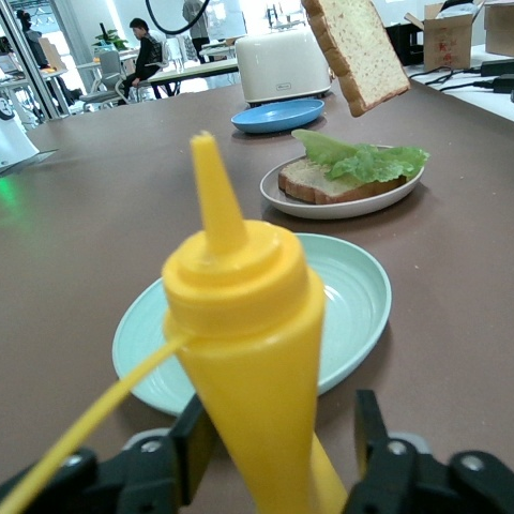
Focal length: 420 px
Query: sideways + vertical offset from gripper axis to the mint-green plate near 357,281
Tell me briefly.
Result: Go 0.045 m right and 0.023 m up.
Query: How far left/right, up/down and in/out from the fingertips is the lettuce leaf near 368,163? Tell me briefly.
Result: Move 0.074 m right, 0.131 m up and 0.321 m forward.
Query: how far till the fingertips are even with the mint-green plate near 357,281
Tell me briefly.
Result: Estimated 0.167 m.
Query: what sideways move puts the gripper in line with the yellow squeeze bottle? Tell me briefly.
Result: It's 0.005 m left.
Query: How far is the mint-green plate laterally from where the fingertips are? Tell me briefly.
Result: Should be 0.045 m right.
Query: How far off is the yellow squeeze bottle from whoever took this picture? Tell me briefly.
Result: That's 0.091 m.
